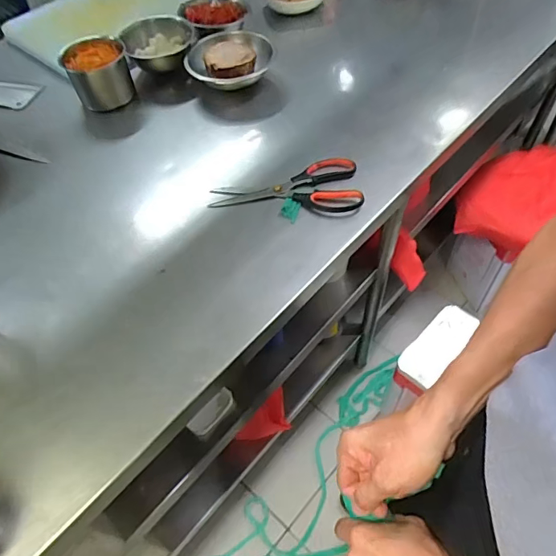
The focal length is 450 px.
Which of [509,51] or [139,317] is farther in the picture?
[509,51]

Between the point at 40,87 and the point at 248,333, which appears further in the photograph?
the point at 40,87

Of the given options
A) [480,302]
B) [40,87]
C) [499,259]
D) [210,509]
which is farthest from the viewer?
[480,302]

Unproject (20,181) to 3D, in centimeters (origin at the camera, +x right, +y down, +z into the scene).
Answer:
(-46.9, -17.5, 81.6)

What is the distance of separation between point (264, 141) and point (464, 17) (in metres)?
0.91

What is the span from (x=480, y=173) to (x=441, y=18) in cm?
46.1

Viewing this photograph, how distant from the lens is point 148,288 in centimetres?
63.6

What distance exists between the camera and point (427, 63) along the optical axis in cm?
132.3

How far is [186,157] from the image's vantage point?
782 millimetres

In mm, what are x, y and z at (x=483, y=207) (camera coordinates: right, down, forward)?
(574, -196, 1251)

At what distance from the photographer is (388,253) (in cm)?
98.6

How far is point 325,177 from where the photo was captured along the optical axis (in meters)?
0.73

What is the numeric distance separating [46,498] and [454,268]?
1.31 m

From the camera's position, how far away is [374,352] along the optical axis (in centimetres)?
144.1

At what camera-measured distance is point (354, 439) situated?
16.17 inches

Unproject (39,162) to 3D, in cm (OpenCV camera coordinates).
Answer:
(-42.8, -20.7, 80.4)

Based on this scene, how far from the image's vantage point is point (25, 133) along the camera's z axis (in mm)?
843

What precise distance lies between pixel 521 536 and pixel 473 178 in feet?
3.80

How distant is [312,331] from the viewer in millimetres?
918

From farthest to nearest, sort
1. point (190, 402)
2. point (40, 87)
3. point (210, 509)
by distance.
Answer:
point (210, 509)
point (40, 87)
point (190, 402)

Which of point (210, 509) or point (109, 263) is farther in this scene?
point (210, 509)

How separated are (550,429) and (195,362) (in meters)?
0.40

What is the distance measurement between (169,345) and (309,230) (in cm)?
26.6
